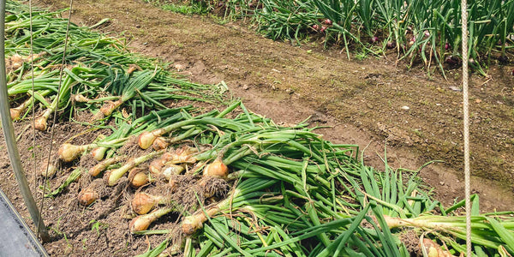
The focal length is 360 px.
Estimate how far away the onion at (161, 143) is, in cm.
199.6
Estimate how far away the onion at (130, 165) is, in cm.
191.9
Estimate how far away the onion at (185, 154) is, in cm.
190.3
